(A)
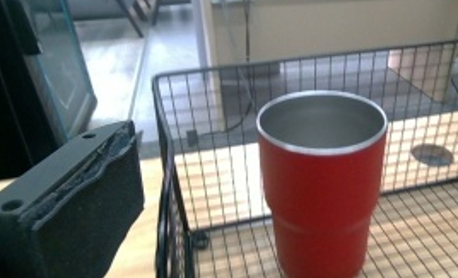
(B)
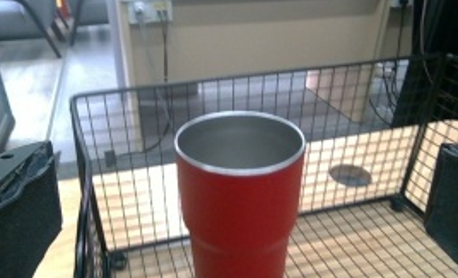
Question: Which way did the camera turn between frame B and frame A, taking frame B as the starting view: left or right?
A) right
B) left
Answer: B

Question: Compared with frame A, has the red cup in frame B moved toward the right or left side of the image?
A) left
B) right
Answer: A

